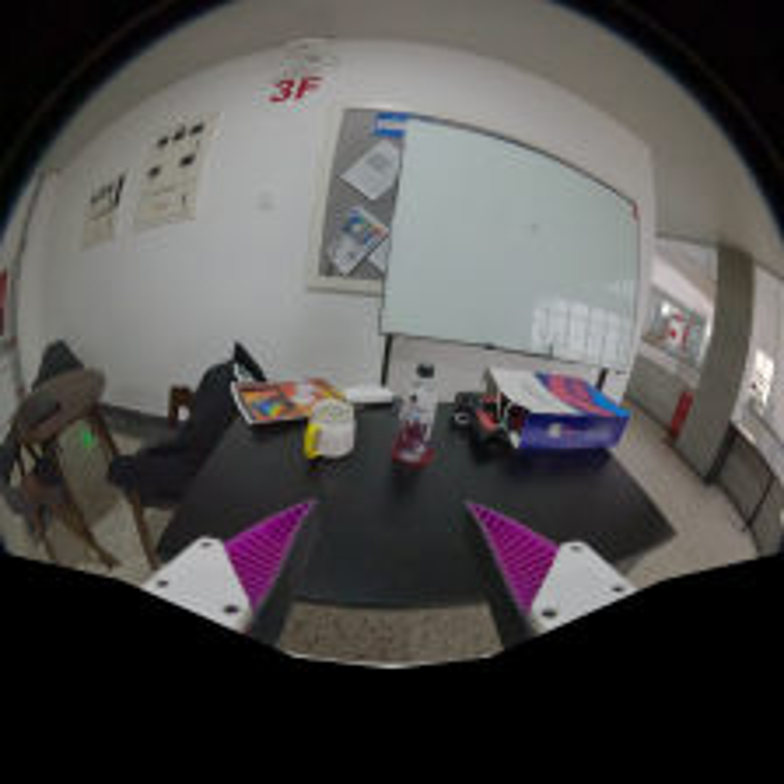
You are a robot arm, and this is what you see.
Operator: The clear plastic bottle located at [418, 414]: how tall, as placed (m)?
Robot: It's 0.166 meters tall.
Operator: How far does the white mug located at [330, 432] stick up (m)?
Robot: It's 0.081 meters tall.
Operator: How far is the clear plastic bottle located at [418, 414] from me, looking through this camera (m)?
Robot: It's about 0.548 meters away.
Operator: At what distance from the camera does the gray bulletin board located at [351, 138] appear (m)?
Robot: Estimated at 1.083 meters.
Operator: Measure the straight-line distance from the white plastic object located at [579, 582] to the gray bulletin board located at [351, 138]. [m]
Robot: Somewhere around 1.656 meters.
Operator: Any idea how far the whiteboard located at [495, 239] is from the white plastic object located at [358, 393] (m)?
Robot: I'd say 0.764 meters.
